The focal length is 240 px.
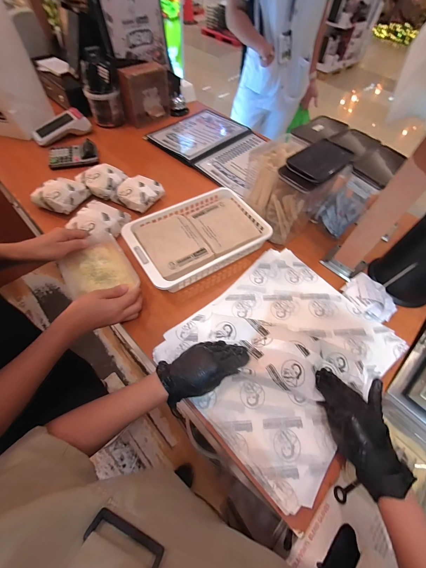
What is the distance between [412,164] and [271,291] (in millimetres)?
303

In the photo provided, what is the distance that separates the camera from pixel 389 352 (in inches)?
17.76

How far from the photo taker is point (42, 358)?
346 mm

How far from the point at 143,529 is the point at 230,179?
0.75 meters

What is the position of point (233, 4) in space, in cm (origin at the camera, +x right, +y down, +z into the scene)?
(9.8, -133.0, 115.0)

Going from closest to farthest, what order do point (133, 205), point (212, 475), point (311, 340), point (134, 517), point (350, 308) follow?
point (134, 517)
point (311, 340)
point (350, 308)
point (133, 205)
point (212, 475)

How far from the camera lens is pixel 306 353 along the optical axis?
0.41 m

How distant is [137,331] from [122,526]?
11.91 inches

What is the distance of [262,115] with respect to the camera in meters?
1.51

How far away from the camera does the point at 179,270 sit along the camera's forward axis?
504mm

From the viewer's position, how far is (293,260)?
56.6cm

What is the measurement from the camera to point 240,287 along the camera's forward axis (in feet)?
1.69

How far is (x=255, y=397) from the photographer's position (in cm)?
39.9

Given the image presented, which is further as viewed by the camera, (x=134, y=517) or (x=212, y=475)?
(x=212, y=475)

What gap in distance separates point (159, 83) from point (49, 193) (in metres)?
0.57

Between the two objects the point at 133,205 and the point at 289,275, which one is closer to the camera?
the point at 289,275

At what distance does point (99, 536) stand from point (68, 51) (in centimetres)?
124.8

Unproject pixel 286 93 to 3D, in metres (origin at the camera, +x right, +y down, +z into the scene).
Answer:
(0.403, -1.045, 1.325)

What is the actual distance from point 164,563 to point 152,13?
1266 millimetres

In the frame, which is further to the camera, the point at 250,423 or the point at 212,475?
the point at 212,475

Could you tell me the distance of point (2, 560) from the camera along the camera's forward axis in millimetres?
150

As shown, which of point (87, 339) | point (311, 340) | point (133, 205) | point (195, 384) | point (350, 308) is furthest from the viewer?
point (87, 339)

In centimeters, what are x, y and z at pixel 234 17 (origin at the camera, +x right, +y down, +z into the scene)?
(10.6, -130.3, 118.3)
